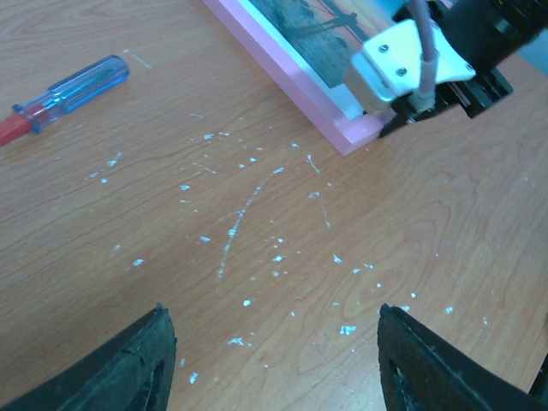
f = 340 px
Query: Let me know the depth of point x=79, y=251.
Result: ~22.4 cm
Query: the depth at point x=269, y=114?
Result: ~32.2 cm
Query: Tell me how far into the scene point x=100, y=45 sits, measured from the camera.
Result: ~31.4 cm
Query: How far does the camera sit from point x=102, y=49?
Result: ~31.3 cm
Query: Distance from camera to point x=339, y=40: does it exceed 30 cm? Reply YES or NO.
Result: YES
